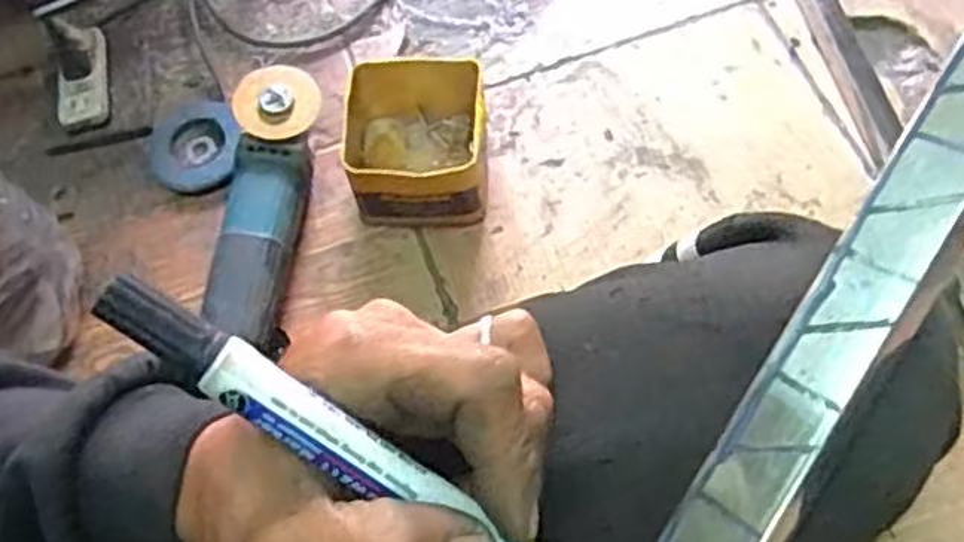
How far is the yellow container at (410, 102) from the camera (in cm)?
81.5
